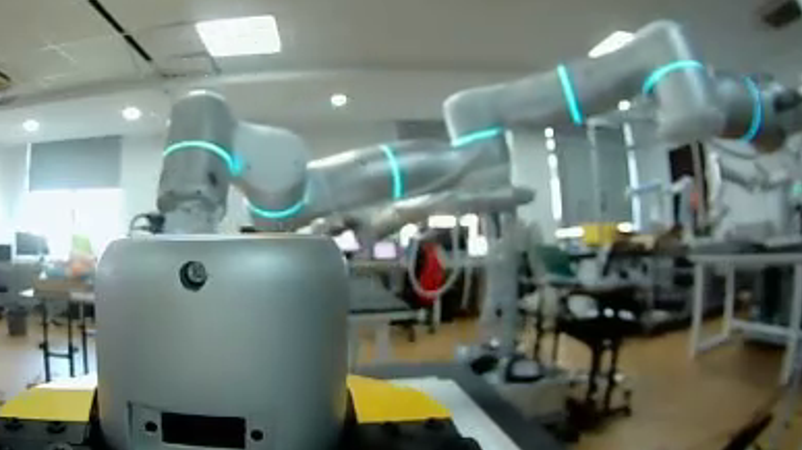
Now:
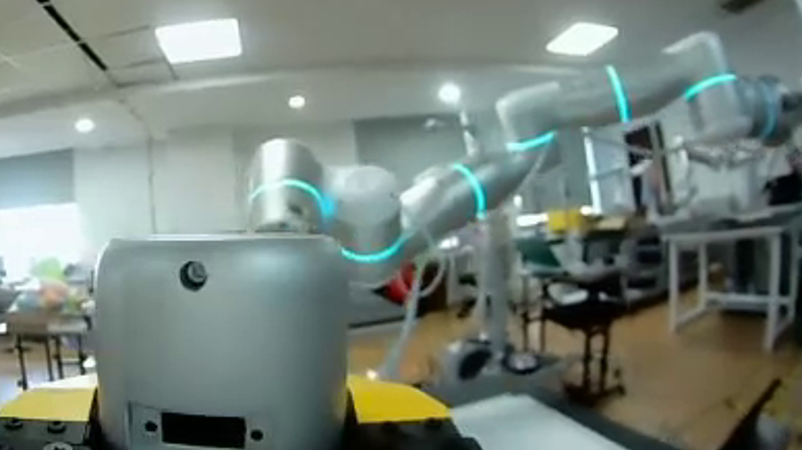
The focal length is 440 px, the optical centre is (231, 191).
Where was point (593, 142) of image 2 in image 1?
[636, 156]
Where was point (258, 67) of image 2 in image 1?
[297, 64]
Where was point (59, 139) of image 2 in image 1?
[107, 126]
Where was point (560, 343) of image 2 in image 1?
[572, 357]
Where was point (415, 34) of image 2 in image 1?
[452, 36]
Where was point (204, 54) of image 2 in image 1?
[244, 50]
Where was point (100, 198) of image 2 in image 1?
[145, 184]
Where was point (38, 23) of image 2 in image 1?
[83, 15]
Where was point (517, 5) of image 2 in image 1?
[553, 10]
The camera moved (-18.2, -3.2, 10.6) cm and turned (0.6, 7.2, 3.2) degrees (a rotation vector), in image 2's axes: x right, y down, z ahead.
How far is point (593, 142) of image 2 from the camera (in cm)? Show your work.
In image 1: (636, 156)
Lens distortion: too large to triangulate
Depth by eye ~ 386.9 cm
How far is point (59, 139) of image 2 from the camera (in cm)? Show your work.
In image 1: (107, 126)
Lens distortion: too large to triangulate
Depth by eye ~ 486.1 cm
